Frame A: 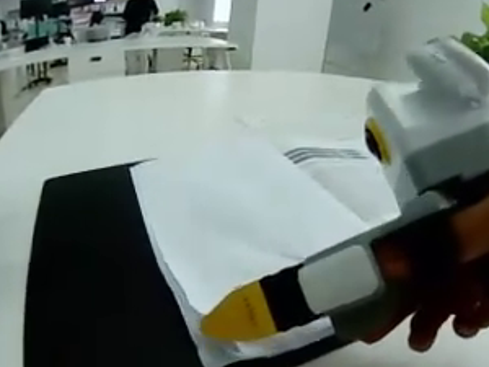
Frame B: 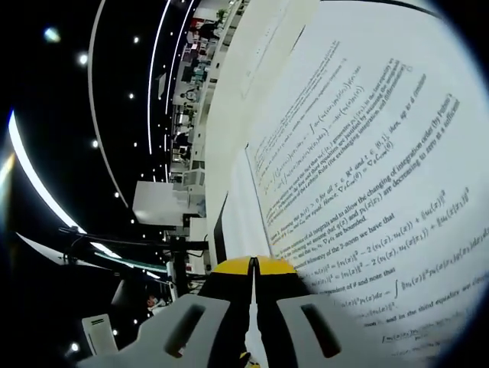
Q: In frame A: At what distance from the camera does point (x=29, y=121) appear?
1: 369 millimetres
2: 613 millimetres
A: 2: 613 millimetres
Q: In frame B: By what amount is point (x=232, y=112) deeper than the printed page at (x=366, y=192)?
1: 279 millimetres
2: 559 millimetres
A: 1: 279 millimetres
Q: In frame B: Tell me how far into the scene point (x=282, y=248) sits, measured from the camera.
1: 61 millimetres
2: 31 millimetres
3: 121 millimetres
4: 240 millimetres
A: 3: 121 millimetres
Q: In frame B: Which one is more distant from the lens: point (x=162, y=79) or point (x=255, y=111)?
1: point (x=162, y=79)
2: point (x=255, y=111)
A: 1: point (x=162, y=79)
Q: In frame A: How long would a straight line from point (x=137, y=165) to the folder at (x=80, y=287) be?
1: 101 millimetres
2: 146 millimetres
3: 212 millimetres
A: 3: 212 millimetres
